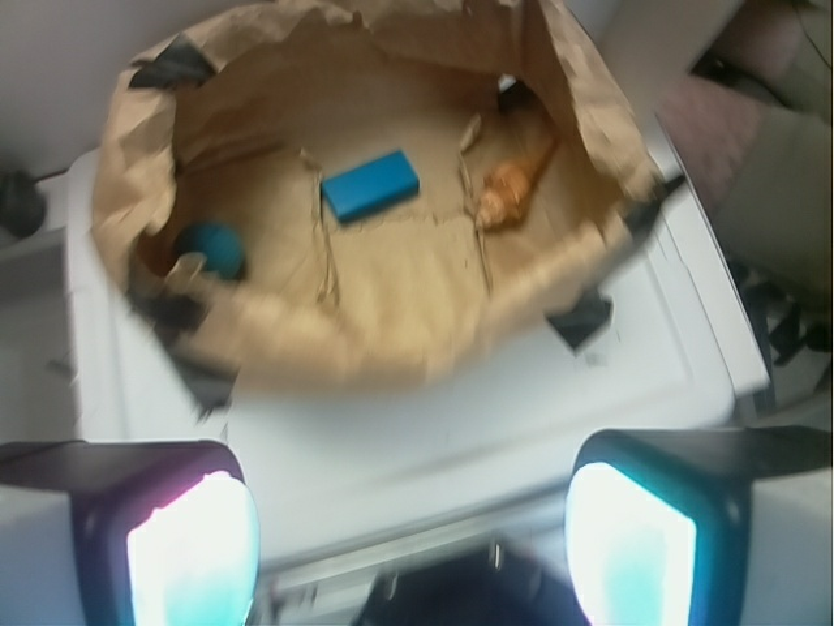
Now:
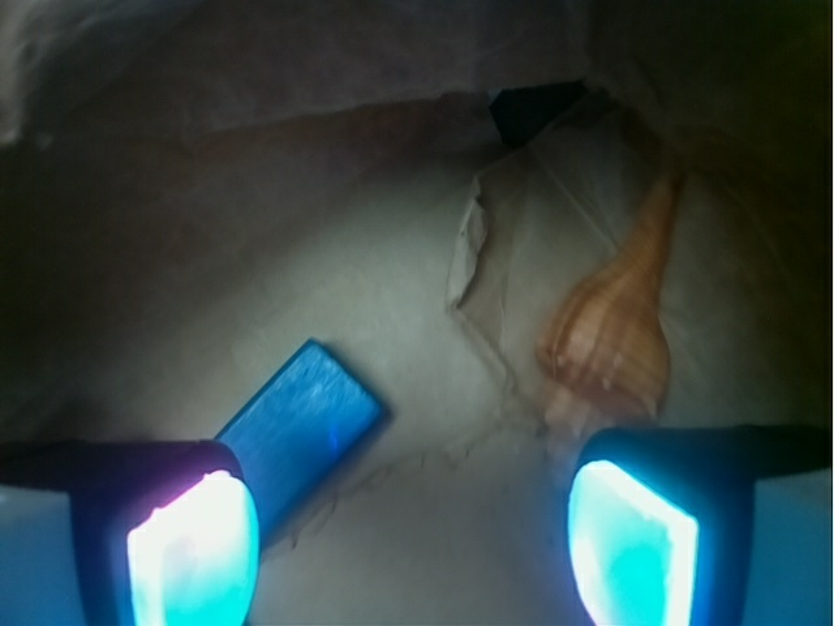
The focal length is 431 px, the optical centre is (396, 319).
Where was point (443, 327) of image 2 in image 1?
[450, 169]
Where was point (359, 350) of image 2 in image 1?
[413, 166]
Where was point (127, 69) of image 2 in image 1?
[400, 26]
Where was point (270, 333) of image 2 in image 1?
[378, 148]
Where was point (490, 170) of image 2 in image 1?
[490, 116]
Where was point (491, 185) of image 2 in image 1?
[487, 121]
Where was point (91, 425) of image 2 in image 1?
[286, 157]
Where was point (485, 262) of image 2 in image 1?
[476, 144]
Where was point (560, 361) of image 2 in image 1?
[491, 178]
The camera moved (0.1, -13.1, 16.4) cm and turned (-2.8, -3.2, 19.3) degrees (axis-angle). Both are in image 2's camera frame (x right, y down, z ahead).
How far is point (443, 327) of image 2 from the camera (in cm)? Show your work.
Match in image 1: (450, 169)
Lens distortion: small
Corrected for the turn = (450, 169) rotated by (2.8, 3.2, -19.3) degrees = (418, 131)
Parallax in y = 131 - 327 = -196 px
Pixels from centre = 131 - 319 = -188 px
Depth = (focal length * move down - pixels from centre * move ahead) / parallax = (431 * (-13.1) - (-188) * 16.4) / (-196) = (-5646.1 - (-3083.2)) / (-196) = -2562.9 / (-196) = 13.1 cm
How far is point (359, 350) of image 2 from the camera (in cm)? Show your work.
Match in image 1: (413, 166)
Lens distortion: small
Corrected for the turn = (413, 166) rotated by (2.8, 3.2, -19.3) degrees = (381, 141)
Parallax in y = 141 - 350 = -209 px
Pixels from centre = 141 - 319 = -178 px
Depth = (focal length * move down - pixels from centre * move ahead) / parallax = (431 * (-13.1) - (-178) * 16.4) / (-209) = (-5646.1 - (-2919.2)) / (-209) = -2726.9 / (-209) = 13.0 cm
